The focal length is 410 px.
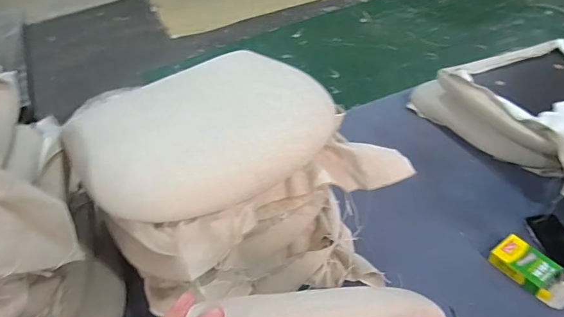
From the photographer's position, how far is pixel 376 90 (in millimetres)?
2640

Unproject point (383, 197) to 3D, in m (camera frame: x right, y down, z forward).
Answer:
(0.247, 0.096, 0.989)

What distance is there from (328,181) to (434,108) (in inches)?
28.31

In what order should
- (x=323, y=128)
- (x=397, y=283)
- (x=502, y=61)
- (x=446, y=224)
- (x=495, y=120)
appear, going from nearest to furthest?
(x=323, y=128)
(x=397, y=283)
(x=446, y=224)
(x=495, y=120)
(x=502, y=61)

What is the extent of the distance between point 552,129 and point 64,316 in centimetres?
106.1

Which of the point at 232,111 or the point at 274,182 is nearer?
the point at 274,182

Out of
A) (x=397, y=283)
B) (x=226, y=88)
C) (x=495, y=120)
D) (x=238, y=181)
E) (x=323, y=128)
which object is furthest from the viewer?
(x=495, y=120)

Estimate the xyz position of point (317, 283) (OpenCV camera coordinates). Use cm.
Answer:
(7.5, 26.6, 86.3)

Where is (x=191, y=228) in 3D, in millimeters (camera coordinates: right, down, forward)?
(-129, 100, 589)

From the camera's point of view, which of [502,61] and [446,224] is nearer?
[446,224]

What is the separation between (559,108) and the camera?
987 millimetres

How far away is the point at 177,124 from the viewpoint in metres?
0.678

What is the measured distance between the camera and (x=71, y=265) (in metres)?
0.789

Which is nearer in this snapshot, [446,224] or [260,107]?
[260,107]

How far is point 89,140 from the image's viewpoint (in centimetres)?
70.2

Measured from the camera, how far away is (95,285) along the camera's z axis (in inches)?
32.51

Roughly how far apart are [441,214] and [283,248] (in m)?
0.434

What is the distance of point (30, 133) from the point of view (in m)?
0.828

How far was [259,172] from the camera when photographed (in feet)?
1.944

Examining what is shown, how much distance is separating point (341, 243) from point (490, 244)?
328 mm

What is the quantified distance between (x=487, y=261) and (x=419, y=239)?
14.7 centimetres

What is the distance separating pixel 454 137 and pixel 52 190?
1022mm

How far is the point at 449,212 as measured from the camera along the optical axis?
3.181 feet
